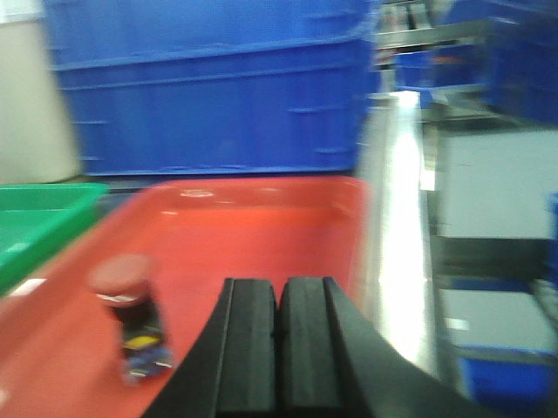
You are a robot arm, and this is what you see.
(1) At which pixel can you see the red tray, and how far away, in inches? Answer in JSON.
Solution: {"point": [261, 236], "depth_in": 16.3}
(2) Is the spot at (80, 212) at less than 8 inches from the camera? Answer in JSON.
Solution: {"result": false}
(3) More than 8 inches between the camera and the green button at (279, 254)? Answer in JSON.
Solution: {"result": null}
